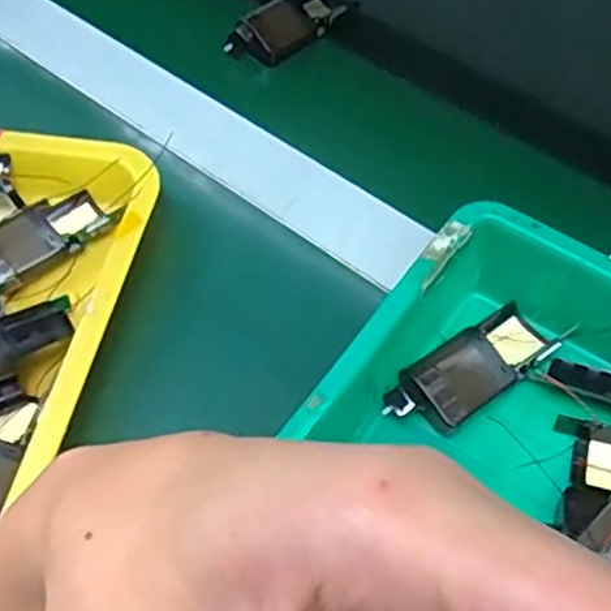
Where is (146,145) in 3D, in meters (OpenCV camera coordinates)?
(-0.103, -0.104, 0.511)

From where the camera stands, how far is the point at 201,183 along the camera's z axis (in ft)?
1.580

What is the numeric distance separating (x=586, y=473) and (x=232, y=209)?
25.0 centimetres

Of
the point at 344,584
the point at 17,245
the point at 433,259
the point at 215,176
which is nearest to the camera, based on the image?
the point at 344,584

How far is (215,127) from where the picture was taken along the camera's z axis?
0.512 metres

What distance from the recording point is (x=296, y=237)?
1.509 feet

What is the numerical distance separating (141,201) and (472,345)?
0.657 feet

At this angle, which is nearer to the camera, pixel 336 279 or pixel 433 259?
pixel 433 259

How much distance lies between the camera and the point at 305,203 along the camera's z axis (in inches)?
18.61

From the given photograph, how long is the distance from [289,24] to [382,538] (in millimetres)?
496

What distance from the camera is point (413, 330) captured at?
372 mm

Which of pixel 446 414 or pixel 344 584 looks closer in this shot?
pixel 344 584

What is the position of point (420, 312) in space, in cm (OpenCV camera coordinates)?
(5.4, 0.3, 36.8)

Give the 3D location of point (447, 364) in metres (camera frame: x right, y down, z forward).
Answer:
(0.068, 0.028, 0.371)

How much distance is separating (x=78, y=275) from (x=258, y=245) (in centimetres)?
10.3

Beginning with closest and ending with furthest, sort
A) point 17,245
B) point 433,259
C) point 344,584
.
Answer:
1. point 344,584
2. point 433,259
3. point 17,245

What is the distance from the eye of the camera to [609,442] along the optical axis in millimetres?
365

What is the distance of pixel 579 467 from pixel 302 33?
0.351 metres

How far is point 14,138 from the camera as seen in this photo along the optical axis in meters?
0.472

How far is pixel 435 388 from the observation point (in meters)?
0.364

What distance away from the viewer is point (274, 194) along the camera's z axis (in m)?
0.475

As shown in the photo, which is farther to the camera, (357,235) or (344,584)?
(357,235)

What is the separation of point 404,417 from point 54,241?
22.3 cm
